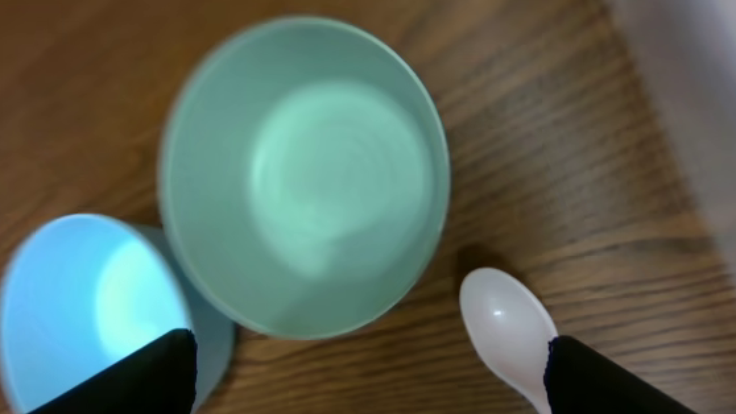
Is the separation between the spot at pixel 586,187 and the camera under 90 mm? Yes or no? No.
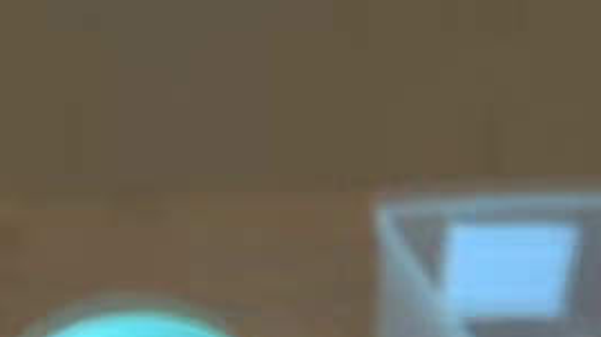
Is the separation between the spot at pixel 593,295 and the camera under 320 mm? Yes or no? No.
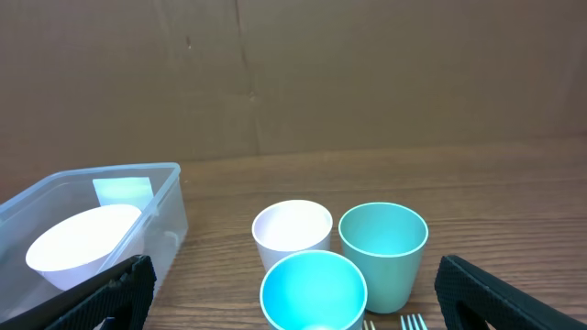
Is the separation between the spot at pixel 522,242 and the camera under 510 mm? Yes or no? Yes.
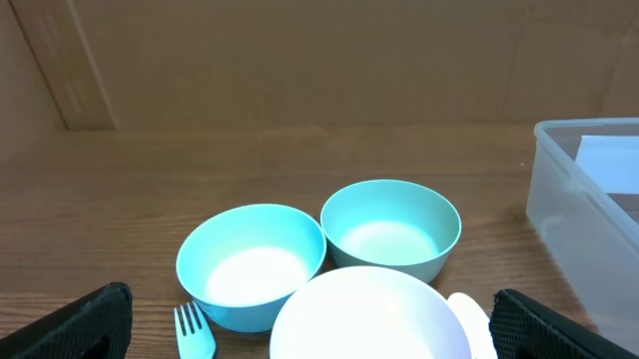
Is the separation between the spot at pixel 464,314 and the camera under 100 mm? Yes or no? No.
